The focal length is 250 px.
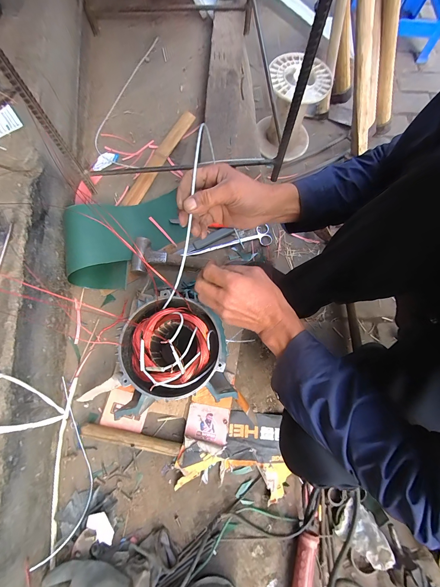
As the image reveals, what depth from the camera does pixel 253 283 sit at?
0.337 meters

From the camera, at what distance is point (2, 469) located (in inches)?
15.54

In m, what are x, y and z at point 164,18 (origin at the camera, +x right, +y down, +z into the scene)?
(-0.196, -0.961, 0.872)

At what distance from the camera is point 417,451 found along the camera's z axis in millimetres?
243

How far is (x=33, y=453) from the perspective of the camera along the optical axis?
464 millimetres

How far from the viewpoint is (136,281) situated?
639 millimetres

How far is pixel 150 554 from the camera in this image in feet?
1.619

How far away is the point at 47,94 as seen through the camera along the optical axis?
1.941 feet

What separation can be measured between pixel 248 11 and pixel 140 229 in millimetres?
834

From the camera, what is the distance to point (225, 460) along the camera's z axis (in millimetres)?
552

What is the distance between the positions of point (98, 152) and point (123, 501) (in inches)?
34.86

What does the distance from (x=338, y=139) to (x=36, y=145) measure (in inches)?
40.30

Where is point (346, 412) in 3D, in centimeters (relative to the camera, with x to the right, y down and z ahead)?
(14.4, 13.5, 28.3)

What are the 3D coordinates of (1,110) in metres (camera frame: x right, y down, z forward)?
(-0.468, -0.394, 0.535)

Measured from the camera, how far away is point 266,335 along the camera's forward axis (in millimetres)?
352

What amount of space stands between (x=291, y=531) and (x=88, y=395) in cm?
52.8

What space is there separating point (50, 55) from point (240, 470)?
1.079m

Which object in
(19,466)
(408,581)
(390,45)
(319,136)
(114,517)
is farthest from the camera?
(319,136)

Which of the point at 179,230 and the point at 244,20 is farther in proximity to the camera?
the point at 244,20

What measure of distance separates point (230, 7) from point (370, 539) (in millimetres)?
1615

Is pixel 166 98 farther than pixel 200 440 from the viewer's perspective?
Yes

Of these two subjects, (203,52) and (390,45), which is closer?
(390,45)

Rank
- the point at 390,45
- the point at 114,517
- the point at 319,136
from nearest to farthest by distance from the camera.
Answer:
the point at 114,517 < the point at 390,45 < the point at 319,136
